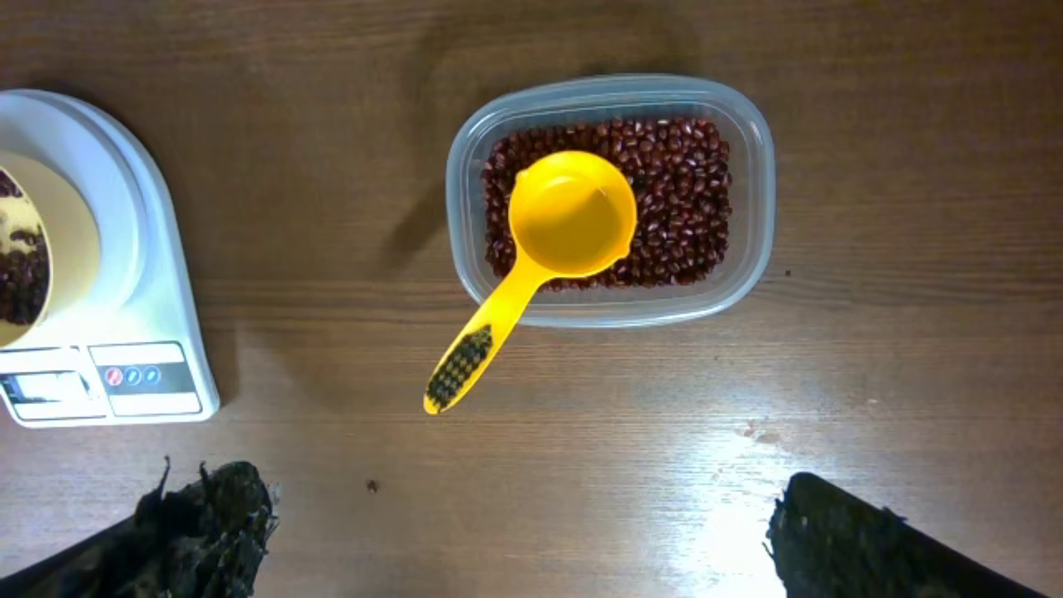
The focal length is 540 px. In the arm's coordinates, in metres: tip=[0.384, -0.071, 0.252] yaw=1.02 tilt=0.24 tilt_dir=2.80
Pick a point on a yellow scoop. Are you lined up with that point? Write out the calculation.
Yellow scoop: at (573, 215)
Where the gripper would land: (548, 289)
Offset right in the image ≈ 0.012 m
Offset up in the image ≈ 0.041 m
Image right, in the arm's axes = (cos(yaw), sin(yaw)) = (cos(1.02), sin(1.02)) = (0.523, 0.852)
Image up, in the arm's axes = (-sin(yaw), cos(yaw)) = (-0.852, 0.523)
Move = offset right × image right + offset up × image up = 0.012 × (0.523, 0.852) + 0.041 × (-0.852, 0.523) = (-0.029, 0.032) m
Goal = tip + move = (0.384, -0.071) + (-0.029, 0.032) = (0.355, -0.039) m
Distance to move = √((-0.029)² + 0.032²) = 0.043 m
Lined up (within 0.02 m)? 0.043 ≥ 0.02, so no
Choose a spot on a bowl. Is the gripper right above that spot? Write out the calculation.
Bowl: at (50, 208)
Where the gripper would land: (548, 289)
Offset right in the image ≈ -0.272 m
Offset up in the image ≈ 0.044 m
Image right, in the arm's axes = (cos(yaw), sin(yaw)) = (cos(1.02), sin(1.02)) = (0.523, 0.852)
Image up, in the arm's axes = (-sin(yaw), cos(yaw)) = (-0.852, 0.523)
Move = offset right × image right + offset up × image up = -0.272 × (0.523, 0.852) + 0.044 × (-0.852, 0.523) = (-0.180, -0.209) m
Goal = tip + move = (0.384, -0.071) + (-0.180, -0.209) = (0.204, -0.280) m
Distance to move = √((-0.180)² + (-0.209)²) = 0.276 m
Lined up (within 0.02 m)? 0.276 ≥ 0.02, so no
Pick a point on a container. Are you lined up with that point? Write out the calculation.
Container: at (595, 98)
Where the gripper would land: (548, 289)
Offset right in the image ≈ 0.022 m
Offset up in the image ≈ 0.097 m
Image right, in the arm's axes = (cos(yaw), sin(yaw)) = (cos(1.02), sin(1.02)) = (0.523, 0.852)
Image up, in the arm's axes = (-sin(yaw), cos(yaw)) = (-0.852, 0.523)
Move = offset right × image right + offset up × image up = 0.022 × (0.523, 0.852) + 0.097 × (-0.852, 0.523) = (-0.071, 0.069) m
Goal = tip + move = (0.384, -0.071) + (-0.071, 0.069) = (0.313, -0.002) m
Distance to move = √((-0.071)² + 0.069²) = 0.099 m
Lined up (within 0.02 m)? 0.099 ≥ 0.02, so no
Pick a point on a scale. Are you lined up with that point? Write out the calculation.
Scale: at (105, 367)
Where the gripper would land: (548, 289)
Offset right in the image ≈ -0.303 m
Offset up in the image ≈ -0.064 m
Image right, in the arm's axes = (cos(yaw), sin(yaw)) = (cos(1.02), sin(1.02)) = (0.523, 0.852)
Image up, in the arm's axes = (-sin(yaw), cos(yaw)) = (-0.852, 0.523)
Move = offset right × image right + offset up × image up = -0.303 × (0.523, 0.852) + (-0.064) × (-0.852, 0.523) = (-0.104, -0.292) m
Goal = tip + move = (0.384, -0.071) + (-0.104, -0.292) = (0.280, -0.363) m
Distance to move = √((-0.104)² + (-0.292)²) = 0.310 m
Lined up (within 0.02 m)? 0.310 ≥ 0.02, so no
